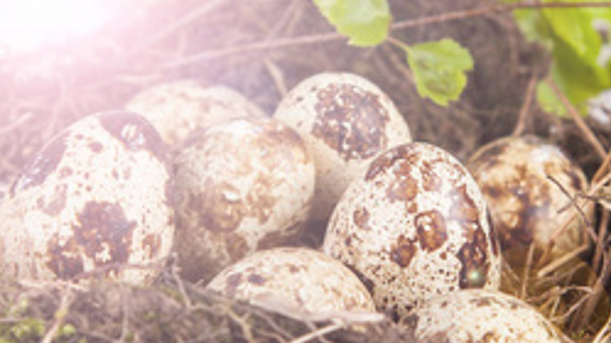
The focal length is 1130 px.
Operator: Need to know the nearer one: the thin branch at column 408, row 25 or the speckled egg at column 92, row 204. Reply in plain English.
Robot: Comparing how far the thin branch at column 408, row 25 and the speckled egg at column 92, row 204 are from the camera, the nearer is the speckled egg.
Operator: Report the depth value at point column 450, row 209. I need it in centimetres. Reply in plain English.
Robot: The distance between the camera and point column 450, row 209 comes out to 17.8 cm.
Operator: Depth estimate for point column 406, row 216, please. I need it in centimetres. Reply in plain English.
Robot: Along the camera's viewing axis, point column 406, row 216 is 17.7 cm out.
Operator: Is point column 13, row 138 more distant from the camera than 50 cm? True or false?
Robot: False
